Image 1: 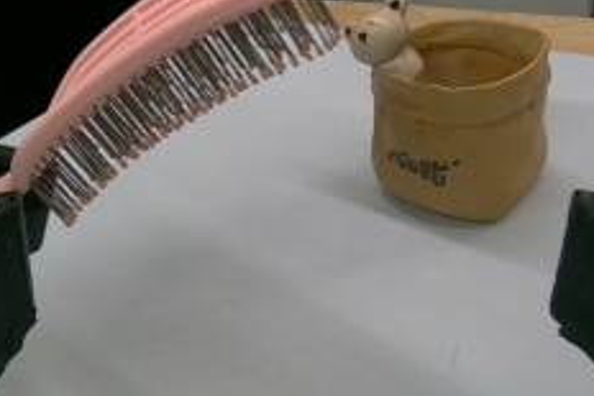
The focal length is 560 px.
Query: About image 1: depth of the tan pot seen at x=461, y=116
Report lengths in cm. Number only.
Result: 23.6
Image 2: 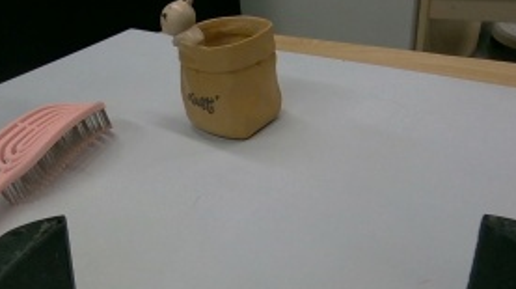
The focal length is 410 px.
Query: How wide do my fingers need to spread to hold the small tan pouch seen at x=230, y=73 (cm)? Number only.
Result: 7.5
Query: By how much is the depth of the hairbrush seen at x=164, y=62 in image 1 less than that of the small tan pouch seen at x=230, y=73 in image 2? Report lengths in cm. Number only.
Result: 11.3
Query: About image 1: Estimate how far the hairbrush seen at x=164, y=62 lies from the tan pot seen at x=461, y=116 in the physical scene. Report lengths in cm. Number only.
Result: 13.1
